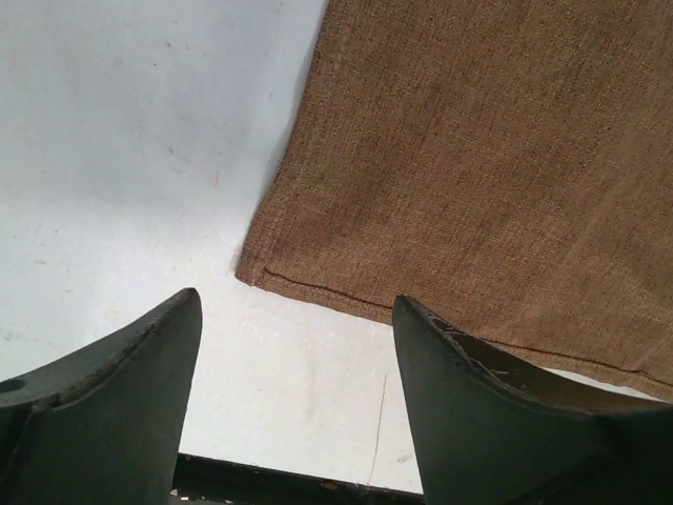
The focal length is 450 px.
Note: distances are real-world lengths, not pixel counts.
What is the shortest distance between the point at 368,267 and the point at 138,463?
0.426 feet

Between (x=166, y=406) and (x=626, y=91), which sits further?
(x=626, y=91)

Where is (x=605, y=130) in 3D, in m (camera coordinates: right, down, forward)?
(0.114, -0.052, 0.202)

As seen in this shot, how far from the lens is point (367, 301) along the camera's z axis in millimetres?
210

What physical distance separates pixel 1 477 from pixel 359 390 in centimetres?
18.8

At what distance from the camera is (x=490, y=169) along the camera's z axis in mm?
200

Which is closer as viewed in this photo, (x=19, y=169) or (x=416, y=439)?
(x=416, y=439)

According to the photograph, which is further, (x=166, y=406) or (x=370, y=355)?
(x=370, y=355)

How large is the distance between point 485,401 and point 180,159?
0.449ft

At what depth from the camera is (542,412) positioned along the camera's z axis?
2.43 inches

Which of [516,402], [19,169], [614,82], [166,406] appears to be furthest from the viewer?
[614,82]

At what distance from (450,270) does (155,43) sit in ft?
0.506

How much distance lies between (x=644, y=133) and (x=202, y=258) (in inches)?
7.80

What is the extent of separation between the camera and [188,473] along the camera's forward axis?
22.6 cm

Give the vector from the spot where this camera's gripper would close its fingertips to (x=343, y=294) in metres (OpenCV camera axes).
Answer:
(0.017, 0.000, 0.057)

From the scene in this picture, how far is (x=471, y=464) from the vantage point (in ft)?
0.280

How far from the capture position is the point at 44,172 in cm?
15.8

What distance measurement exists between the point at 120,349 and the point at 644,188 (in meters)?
0.231

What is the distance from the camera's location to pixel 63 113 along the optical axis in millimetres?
152

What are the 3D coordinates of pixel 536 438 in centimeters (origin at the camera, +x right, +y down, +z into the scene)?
(2.7, 2.5, 6.3)

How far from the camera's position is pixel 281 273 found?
194mm

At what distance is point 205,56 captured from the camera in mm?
157

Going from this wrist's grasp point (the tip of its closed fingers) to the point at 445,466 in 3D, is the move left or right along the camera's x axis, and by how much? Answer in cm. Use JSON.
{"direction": "right", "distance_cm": 3.8}

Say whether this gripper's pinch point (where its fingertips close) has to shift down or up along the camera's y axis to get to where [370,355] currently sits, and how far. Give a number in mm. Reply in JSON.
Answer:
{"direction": "down", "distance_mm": 32}

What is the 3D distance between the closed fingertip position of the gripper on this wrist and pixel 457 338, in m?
0.059

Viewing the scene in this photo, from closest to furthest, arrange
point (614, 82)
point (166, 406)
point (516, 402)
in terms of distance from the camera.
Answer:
1. point (516, 402)
2. point (166, 406)
3. point (614, 82)

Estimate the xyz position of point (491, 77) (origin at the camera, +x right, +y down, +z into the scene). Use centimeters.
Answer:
(6.1, -6.9, 18.4)
